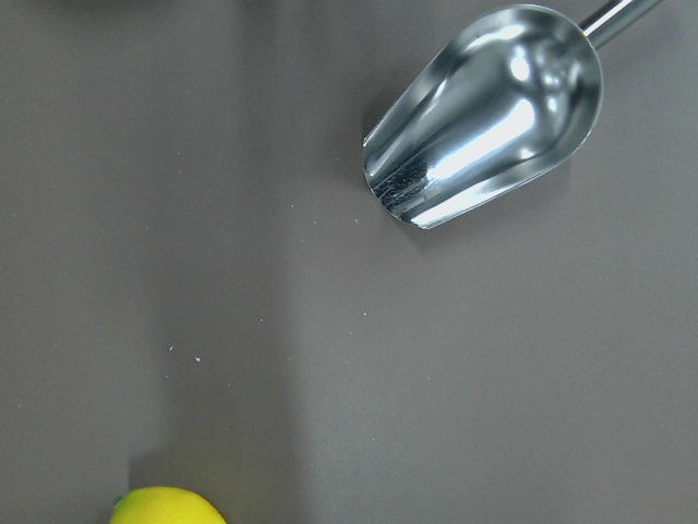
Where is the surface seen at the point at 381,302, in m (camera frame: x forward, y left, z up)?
(0.340, -0.021, -0.029)

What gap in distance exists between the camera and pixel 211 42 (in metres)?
0.330

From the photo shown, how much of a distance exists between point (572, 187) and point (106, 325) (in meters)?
0.326

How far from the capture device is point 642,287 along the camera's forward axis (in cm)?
33.8

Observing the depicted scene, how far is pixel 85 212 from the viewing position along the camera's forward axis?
338mm

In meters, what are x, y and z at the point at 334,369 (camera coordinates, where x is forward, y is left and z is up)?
(0.344, 0.011, -0.074)

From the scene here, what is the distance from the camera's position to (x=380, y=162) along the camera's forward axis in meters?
0.322

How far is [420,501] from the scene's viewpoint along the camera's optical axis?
1.145 ft

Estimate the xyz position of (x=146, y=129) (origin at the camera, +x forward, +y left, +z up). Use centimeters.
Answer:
(33.4, 13.5, 8.7)

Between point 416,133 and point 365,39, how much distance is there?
0.242ft

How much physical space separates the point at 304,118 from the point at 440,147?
91 mm

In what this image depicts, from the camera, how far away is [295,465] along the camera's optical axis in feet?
1.143

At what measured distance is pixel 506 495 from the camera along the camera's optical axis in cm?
34.8

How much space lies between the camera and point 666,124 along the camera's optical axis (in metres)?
0.331

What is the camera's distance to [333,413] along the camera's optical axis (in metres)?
0.346

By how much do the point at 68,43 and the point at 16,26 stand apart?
0.036 metres

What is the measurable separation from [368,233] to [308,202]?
0.147 feet

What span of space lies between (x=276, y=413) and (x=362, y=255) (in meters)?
0.123
